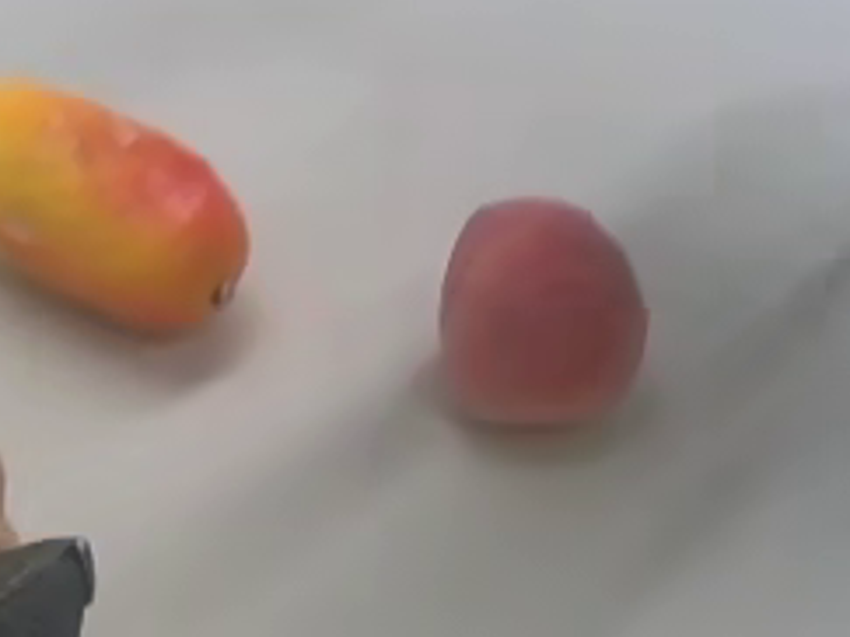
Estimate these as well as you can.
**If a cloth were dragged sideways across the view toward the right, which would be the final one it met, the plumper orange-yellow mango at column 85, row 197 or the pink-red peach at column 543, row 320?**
the pink-red peach

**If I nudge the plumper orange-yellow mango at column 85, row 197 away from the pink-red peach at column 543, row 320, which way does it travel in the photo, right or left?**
left

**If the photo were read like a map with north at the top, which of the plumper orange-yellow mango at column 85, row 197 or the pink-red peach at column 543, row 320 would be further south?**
the pink-red peach

